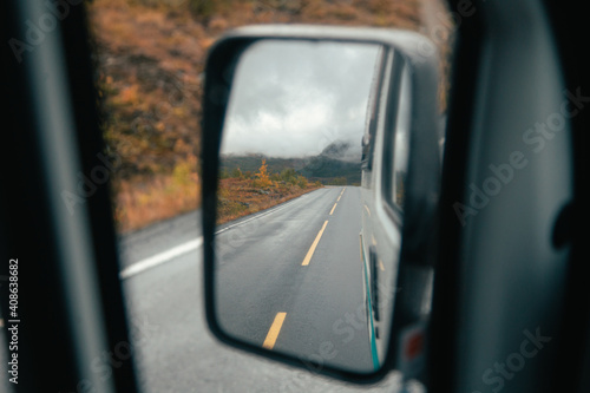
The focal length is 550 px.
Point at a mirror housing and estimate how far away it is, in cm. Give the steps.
Location: (414, 184)
Edge pixels: (297, 25), (407, 375)
Span in the image = √((407 − 297)² + (375 − 25)²) = 367 px
Actual span ≈ 29.0 cm
Depth = focal length × actual span / span in the image = 550 × 29.0 / 367 = 43.5 cm
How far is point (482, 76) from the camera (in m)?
0.415
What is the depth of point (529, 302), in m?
0.423
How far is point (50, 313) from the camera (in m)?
0.569
